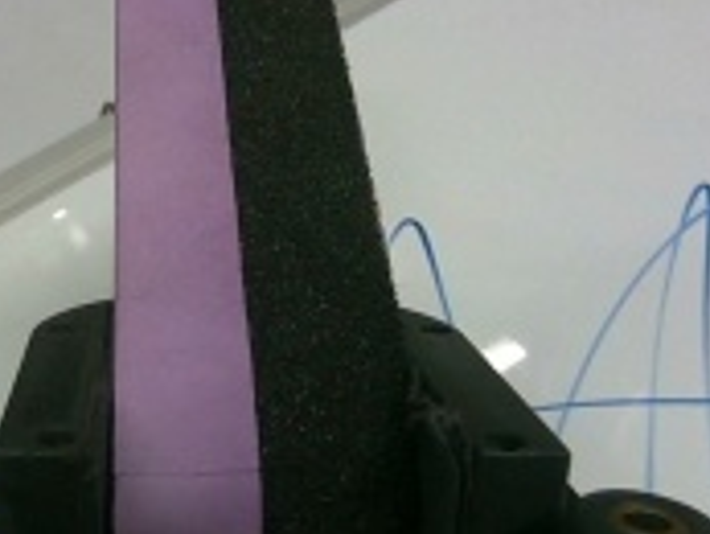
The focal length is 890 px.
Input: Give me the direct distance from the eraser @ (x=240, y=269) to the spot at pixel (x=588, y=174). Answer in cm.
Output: 18.4 cm.
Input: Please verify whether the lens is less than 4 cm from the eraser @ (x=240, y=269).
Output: No.
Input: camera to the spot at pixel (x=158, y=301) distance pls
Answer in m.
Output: 0.075 m.
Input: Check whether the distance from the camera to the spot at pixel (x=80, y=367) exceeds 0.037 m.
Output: Yes.
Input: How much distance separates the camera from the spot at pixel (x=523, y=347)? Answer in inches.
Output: 8.3 in.
